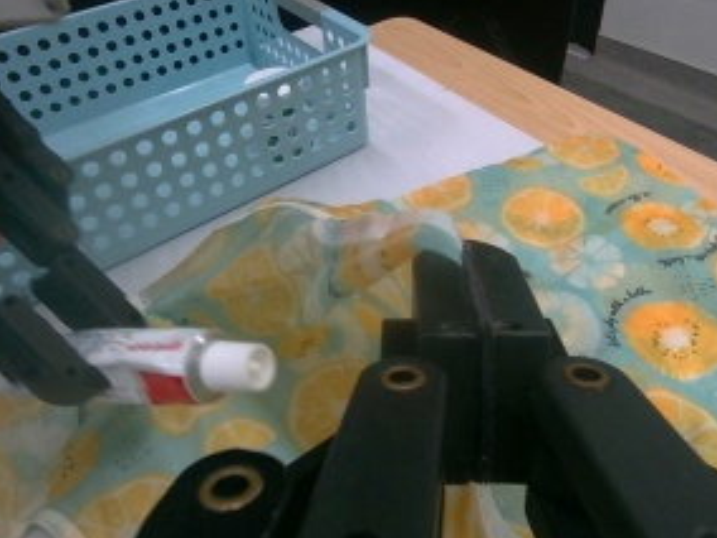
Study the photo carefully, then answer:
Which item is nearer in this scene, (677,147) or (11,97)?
(677,147)

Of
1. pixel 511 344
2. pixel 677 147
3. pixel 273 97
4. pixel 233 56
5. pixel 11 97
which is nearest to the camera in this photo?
pixel 511 344

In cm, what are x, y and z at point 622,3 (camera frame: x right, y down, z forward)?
(81.3, -81.8, 159.4)

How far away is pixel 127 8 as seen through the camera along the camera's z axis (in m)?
0.456

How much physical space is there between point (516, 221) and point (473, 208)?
28 mm

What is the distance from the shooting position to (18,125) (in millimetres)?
197

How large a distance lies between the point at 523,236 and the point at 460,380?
25.7 cm

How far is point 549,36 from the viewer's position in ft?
4.228

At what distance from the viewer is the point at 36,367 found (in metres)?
0.170

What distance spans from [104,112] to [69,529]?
0.357 metres

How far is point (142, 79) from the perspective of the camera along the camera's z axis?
491mm

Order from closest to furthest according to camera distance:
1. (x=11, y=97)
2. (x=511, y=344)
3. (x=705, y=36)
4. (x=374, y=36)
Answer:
1. (x=511, y=344)
2. (x=11, y=97)
3. (x=374, y=36)
4. (x=705, y=36)

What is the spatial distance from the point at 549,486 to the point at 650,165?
337 mm

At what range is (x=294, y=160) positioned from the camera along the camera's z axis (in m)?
0.380

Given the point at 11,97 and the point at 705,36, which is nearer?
the point at 11,97

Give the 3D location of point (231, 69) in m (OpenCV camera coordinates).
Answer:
(-0.118, -0.187, 0.522)

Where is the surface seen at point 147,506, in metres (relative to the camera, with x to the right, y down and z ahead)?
(-0.088, 0.100, 0.242)

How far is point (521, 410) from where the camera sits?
0.078 meters

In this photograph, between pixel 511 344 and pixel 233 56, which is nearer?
pixel 511 344

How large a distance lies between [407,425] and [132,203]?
12.15 inches

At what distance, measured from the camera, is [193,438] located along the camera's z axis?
0.852 feet

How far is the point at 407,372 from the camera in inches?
2.89

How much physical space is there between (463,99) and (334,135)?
126 mm
